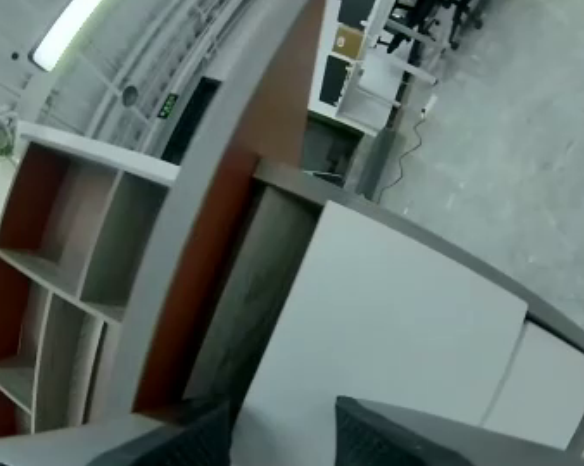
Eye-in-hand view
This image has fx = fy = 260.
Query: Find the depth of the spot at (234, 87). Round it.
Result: About 8 cm.
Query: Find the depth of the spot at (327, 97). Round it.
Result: About 299 cm.
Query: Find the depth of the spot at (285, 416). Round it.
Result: About 9 cm.
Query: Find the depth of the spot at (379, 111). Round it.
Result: About 320 cm.
